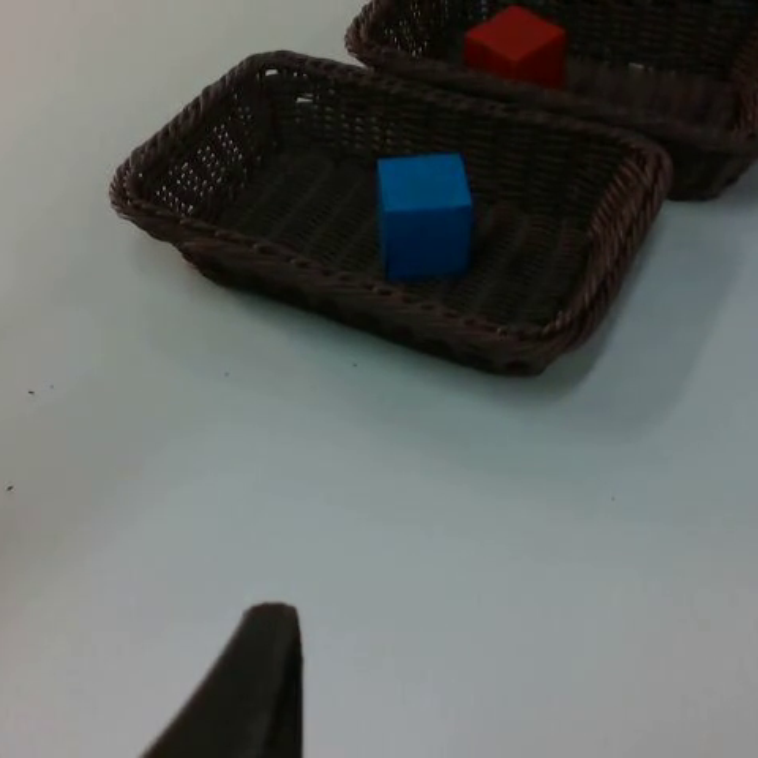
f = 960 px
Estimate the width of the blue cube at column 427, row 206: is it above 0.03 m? yes
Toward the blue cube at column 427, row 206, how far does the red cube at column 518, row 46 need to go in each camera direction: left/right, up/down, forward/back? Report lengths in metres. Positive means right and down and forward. -0.067, 0.123, -0.096
